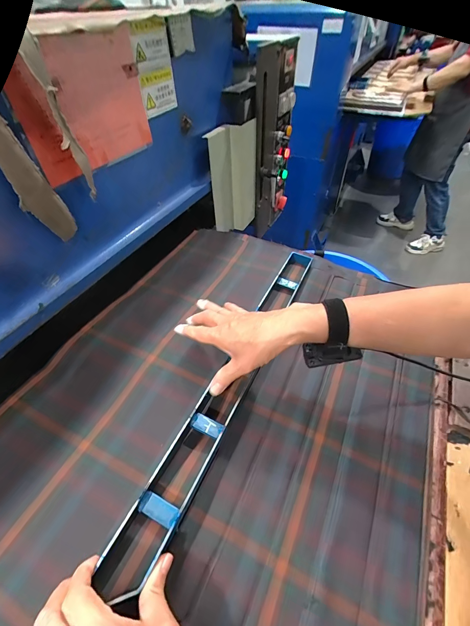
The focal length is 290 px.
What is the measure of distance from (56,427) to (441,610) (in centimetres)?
47.7

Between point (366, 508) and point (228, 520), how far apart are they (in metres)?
0.160

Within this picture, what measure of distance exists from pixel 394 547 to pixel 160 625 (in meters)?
0.247

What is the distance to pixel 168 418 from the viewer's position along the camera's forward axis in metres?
0.405

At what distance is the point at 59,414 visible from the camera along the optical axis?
0.409 metres

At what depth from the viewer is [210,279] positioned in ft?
1.987

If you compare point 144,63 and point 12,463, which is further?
point 144,63

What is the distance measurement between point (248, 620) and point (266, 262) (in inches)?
21.12

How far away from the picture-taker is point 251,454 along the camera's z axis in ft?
1.233

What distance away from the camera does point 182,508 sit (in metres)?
0.311

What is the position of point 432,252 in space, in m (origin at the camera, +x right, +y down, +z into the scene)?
(1.404, -0.429, 2.091)

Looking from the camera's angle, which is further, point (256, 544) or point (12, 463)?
point (12, 463)

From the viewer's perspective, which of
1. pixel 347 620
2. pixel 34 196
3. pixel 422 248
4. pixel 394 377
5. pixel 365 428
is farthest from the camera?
pixel 422 248

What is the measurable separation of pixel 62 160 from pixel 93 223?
9.6cm

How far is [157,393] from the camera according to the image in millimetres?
426

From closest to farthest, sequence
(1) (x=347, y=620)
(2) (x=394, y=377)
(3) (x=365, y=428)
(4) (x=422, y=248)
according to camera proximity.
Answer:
1. (1) (x=347, y=620)
2. (3) (x=365, y=428)
3. (2) (x=394, y=377)
4. (4) (x=422, y=248)

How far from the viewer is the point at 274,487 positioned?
350 millimetres

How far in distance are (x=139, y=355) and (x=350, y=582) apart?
1.244 feet

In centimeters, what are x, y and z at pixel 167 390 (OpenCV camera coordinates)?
(-9.8, 11.4, 43.0)

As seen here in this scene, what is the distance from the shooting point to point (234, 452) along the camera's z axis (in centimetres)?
37.4

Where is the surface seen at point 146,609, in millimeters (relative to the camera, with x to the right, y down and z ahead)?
(-73, 246, 244)

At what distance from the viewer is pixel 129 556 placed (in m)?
0.289

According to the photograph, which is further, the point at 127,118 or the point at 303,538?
the point at 127,118
